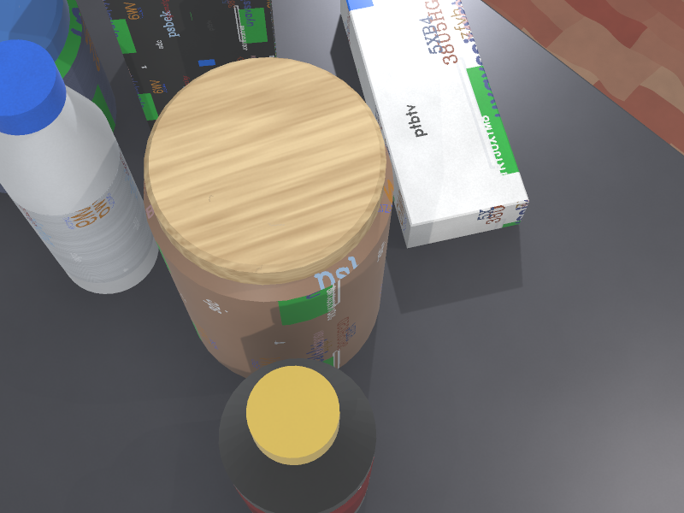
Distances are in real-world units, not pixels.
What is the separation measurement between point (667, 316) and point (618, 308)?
0.90 inches

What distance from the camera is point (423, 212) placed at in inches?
17.16

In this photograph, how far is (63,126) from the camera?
1.100ft

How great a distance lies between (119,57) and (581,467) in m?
0.308

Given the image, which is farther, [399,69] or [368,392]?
[399,69]

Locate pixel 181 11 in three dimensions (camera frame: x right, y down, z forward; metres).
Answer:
(-0.062, -0.096, 0.370)

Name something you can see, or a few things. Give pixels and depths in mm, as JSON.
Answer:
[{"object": "jar", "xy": [272, 211], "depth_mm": 312}]

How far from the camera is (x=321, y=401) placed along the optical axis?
306 mm

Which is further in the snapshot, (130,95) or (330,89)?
(130,95)

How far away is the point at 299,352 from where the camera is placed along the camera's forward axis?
382mm

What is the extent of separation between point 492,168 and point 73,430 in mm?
225

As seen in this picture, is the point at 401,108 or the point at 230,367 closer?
the point at 230,367

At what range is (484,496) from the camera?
41.5 centimetres

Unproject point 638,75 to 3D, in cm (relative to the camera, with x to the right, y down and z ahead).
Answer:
(38.1, -23.3, 122.2)

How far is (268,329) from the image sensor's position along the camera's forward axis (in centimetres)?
35.0

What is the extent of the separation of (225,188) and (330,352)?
109 millimetres

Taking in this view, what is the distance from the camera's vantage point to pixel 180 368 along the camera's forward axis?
1.430 feet

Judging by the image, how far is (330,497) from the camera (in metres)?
0.327
